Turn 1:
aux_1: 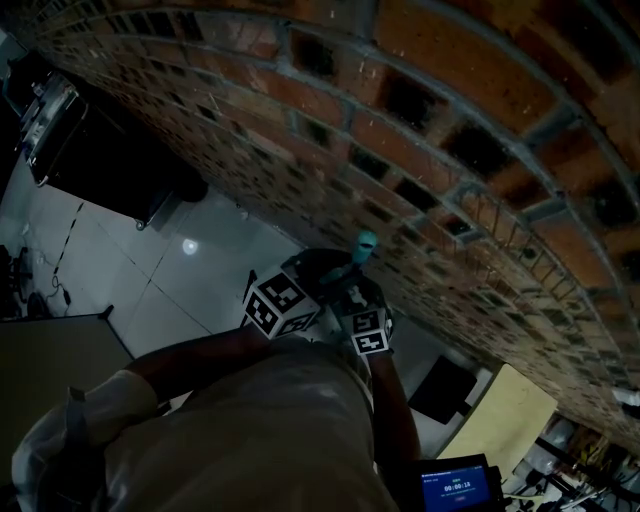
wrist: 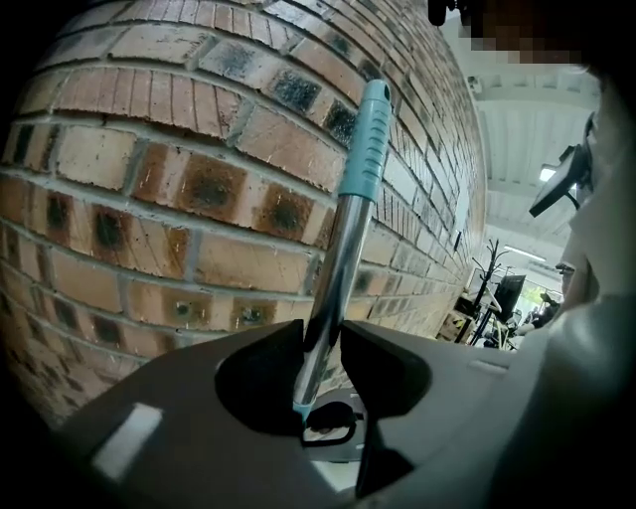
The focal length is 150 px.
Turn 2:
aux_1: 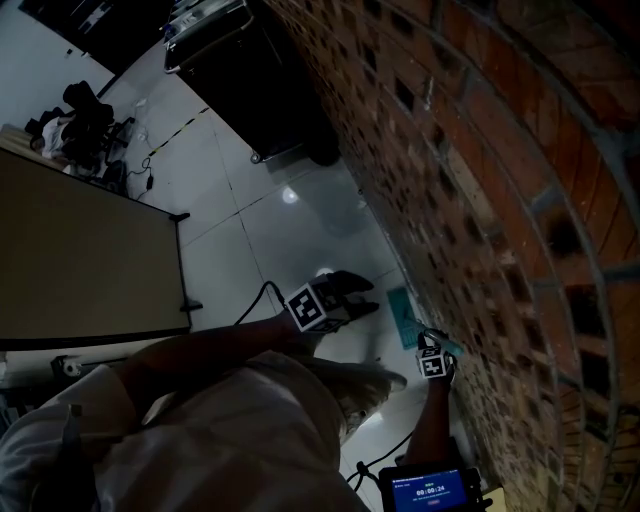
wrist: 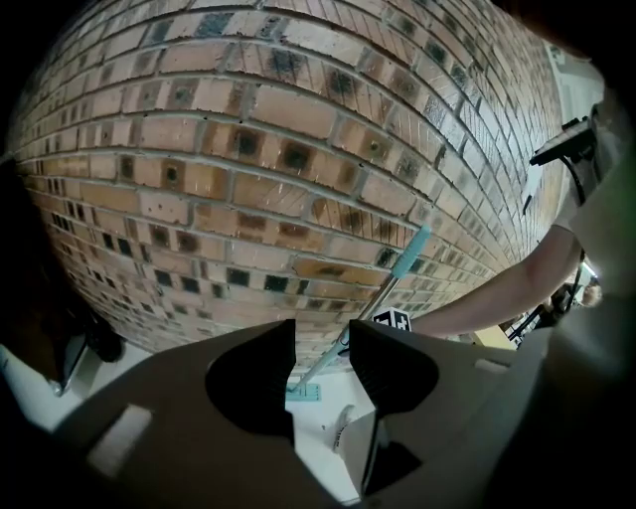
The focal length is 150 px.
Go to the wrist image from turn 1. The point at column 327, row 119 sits 133mm from the camera.
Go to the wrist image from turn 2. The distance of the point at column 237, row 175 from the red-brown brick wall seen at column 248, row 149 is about 40mm.
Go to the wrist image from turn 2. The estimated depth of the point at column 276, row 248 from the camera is 265mm.
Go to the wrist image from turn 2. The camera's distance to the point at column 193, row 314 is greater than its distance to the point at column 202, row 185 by 156mm.
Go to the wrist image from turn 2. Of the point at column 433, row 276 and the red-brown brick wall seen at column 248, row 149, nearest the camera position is the red-brown brick wall seen at column 248, row 149.
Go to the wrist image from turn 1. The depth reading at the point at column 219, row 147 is 96mm.
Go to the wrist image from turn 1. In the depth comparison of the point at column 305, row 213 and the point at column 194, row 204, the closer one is the point at column 194, row 204.
